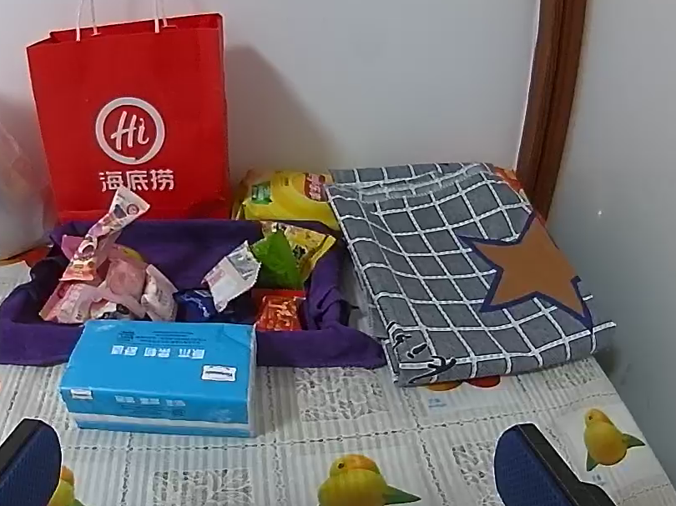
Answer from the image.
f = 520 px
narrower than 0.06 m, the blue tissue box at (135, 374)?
Nope.

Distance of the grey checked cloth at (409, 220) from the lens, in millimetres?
634 mm.

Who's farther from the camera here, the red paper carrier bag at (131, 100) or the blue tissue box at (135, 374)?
The red paper carrier bag.

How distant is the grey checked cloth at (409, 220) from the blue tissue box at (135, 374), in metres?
0.399 m.

